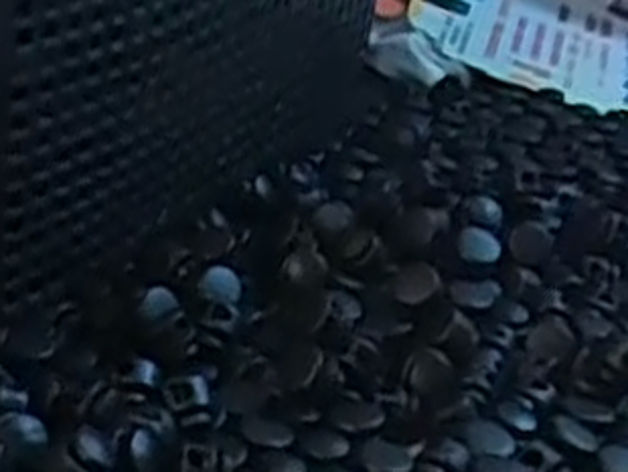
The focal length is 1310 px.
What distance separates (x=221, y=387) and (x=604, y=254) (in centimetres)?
17.6

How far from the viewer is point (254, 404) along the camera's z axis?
400mm

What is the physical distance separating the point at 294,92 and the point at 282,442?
207 mm

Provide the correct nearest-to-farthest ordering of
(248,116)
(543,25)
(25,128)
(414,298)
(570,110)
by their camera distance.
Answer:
(25,128) → (414,298) → (248,116) → (570,110) → (543,25)

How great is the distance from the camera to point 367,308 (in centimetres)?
46.2

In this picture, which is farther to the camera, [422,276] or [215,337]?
[422,276]

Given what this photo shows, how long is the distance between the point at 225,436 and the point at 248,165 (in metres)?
0.192

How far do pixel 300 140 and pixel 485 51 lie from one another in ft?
0.548

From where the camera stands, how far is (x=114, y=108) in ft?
1.423

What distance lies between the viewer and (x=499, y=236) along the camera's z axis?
0.493m

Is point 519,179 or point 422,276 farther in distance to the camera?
point 519,179

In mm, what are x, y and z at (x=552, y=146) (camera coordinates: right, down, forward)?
(105, -40, 600)

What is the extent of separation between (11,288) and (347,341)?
11.1 centimetres

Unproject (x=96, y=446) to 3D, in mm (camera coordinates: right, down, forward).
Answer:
(-56, 54, 333)

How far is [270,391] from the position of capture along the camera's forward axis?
1.326 ft

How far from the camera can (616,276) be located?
0.502 metres

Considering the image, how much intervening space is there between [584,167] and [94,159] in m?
0.241

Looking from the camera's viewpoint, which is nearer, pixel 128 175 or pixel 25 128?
pixel 25 128

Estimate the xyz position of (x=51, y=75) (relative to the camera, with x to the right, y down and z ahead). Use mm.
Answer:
(-81, -49, 396)

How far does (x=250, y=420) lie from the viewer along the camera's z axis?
392 mm

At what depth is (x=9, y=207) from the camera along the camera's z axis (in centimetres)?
40.9

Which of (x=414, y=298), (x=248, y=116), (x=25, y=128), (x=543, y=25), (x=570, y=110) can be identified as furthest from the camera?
(x=543, y=25)

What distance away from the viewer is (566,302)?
481mm
